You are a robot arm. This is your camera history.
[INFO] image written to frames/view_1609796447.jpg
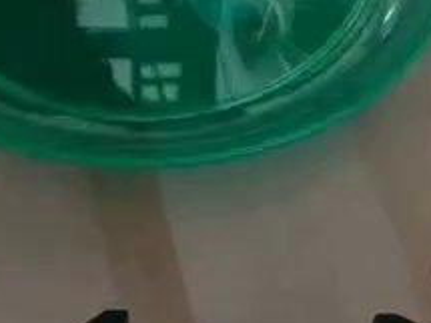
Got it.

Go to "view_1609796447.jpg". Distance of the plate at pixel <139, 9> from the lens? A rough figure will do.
About 143 millimetres

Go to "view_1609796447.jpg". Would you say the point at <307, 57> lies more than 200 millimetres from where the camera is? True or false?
False

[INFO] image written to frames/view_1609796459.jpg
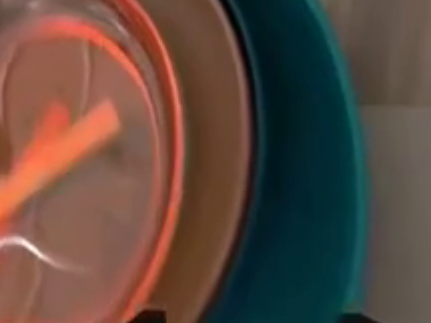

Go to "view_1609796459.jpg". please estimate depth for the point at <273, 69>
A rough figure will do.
About 195 millimetres

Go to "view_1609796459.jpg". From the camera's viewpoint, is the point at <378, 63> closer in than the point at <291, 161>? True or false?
False

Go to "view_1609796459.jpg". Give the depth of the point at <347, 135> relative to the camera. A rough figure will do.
About 180 millimetres

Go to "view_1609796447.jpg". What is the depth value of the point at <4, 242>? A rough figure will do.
About 126 millimetres

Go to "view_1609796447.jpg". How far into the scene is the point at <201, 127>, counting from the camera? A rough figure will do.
About 131 millimetres

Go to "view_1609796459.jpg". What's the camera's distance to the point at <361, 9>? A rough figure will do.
About 228 millimetres

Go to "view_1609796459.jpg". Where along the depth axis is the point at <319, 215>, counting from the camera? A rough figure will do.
About 184 millimetres

